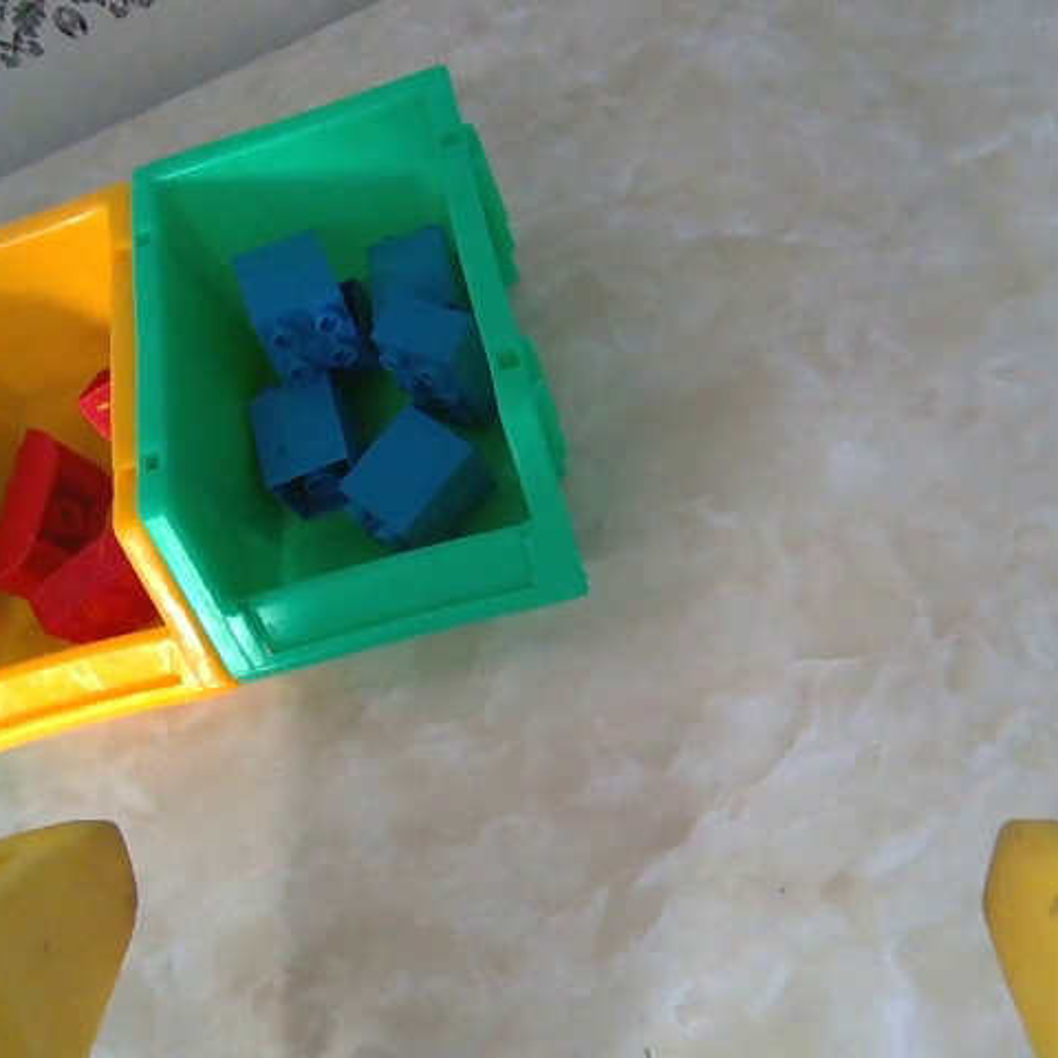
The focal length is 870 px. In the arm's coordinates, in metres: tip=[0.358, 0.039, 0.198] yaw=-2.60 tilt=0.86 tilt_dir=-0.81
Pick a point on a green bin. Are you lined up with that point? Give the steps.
Green bin: at (402, 605)
Going straight down, the gripper lands at: (703, 879)
Error right in the picture ≈ -0.087 m
Error up in the picture ≈ 0.081 m
Picture right, in the arm's axes = (cos(yaw), sin(yaw)) = (cos(-2.60), sin(-2.60)) = (-0.857, -0.516)
Picture up, in the arm's axes = (-sin(yaw), cos(yaw)) = (0.516, -0.857)
Move = error right · picture right + error up · picture up = -0.087 · (-0.857, -0.516) + 0.081 · (0.516, -0.857) = (0.116, -0.025) m
New position = tip + move = (0.358, 0.039) + (0.116, -0.025) = (0.474, 0.014) m
Length of the move = √(0.116² + (-0.025)²) = 0.119 m
Lined up (within 0.02 m)? 0.119 ≥ 0.02, so no
